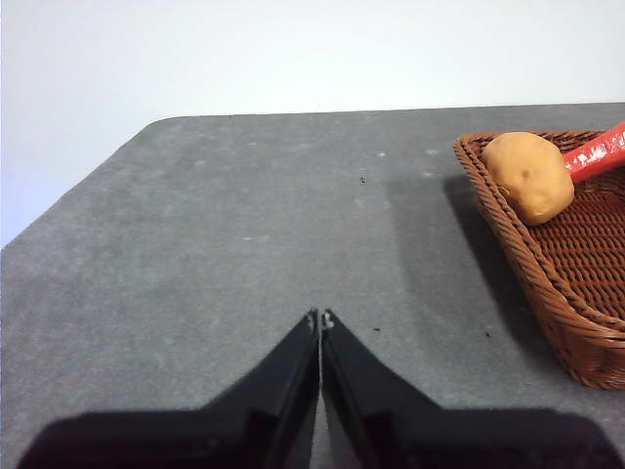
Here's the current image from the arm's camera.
**Compare the spot at column 457, row 347 with the spot at column 303, row 353: which one is closer to the camera?**
spot at column 303, row 353

**Of the two, the spot at column 417, row 197 and the spot at column 92, row 182, which one is farther back?**
spot at column 92, row 182

**What distance separates the spot at column 479, row 45 from the camera, in metres? Leave out the unit.**
0.681

**Between the spot at column 268, row 399 and the spot at column 215, row 307, which is at greater depth?**
spot at column 215, row 307

